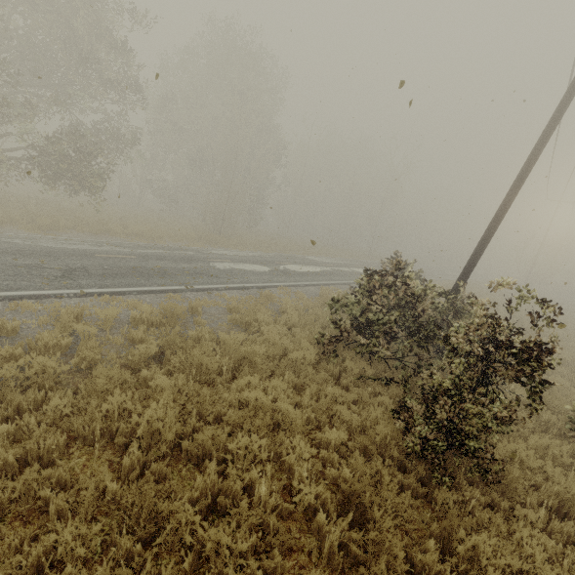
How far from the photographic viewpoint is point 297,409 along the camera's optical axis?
5.52 metres

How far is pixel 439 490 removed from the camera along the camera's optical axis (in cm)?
453

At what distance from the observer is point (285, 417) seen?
546 centimetres

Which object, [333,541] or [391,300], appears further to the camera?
[391,300]

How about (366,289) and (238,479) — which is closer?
(238,479)

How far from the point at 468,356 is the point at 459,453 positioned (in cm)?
153

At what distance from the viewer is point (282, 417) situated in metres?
5.44

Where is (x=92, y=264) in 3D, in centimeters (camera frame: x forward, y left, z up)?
(1093, 677, 81)

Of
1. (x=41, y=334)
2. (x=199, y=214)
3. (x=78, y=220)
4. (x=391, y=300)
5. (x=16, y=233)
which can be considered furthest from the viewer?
(x=199, y=214)

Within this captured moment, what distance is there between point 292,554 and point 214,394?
2528 mm

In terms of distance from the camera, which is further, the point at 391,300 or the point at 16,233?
the point at 16,233

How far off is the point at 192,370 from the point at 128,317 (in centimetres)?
310

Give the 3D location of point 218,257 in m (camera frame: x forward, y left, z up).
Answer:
(17.13, 3.78, 1.65)

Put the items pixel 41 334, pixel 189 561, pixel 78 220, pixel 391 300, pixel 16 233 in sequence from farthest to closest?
1. pixel 78 220
2. pixel 16 233
3. pixel 391 300
4. pixel 41 334
5. pixel 189 561

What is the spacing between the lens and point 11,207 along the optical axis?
1785 centimetres

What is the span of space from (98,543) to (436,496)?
4.36 m

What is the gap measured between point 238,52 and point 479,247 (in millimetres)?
26857

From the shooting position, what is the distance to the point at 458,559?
12.1 feet

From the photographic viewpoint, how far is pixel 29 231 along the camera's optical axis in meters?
14.4

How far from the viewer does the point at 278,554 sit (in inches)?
129

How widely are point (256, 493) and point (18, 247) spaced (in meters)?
12.0

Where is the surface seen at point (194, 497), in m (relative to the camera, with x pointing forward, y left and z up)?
(3.73, 1.11, -2.52)

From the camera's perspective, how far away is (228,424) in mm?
4937
